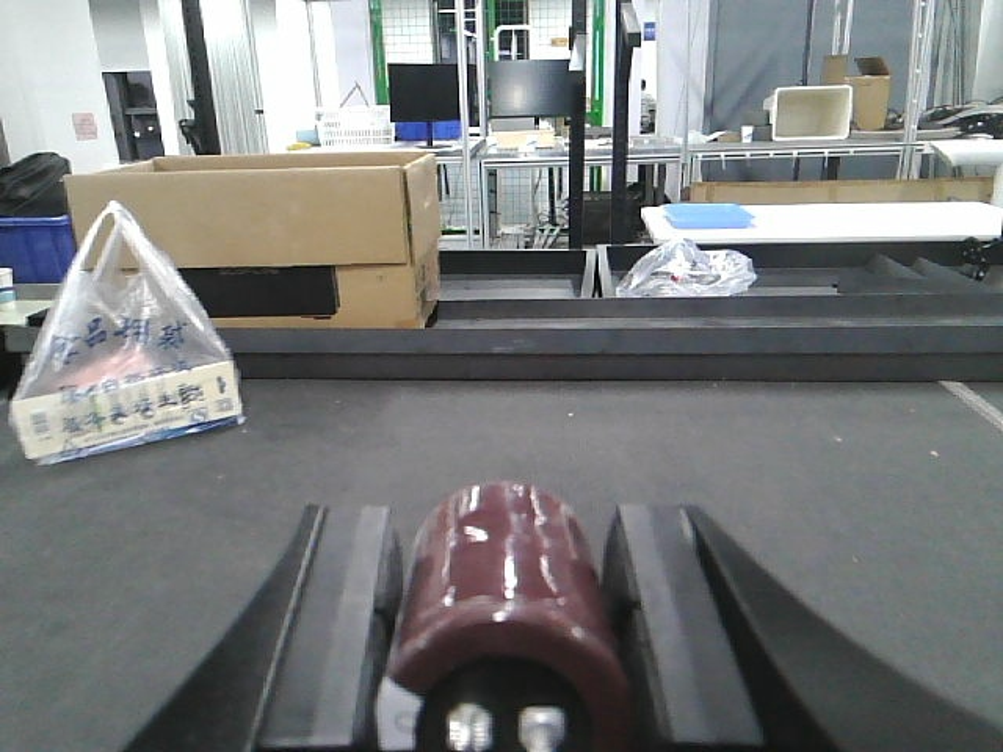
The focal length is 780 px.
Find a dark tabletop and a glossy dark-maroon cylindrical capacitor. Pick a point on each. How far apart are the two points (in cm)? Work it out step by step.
Dark tabletop: at (831, 472), depth ≈ 78.3 cm
Glossy dark-maroon cylindrical capacitor: at (510, 613), depth ≈ 8.8 cm
Offset in the image plane ≈ 34.3 cm
Depth offset = 78.3 - 8.8 = 69.5 cm
Distance = sqrt(offset in the image plane^2 + depth offset^2) = sqrt(34.3^2 + 69.5^2) = 77.5 cm
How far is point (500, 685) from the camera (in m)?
0.085
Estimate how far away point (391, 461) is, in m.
0.842
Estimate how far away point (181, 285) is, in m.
0.929
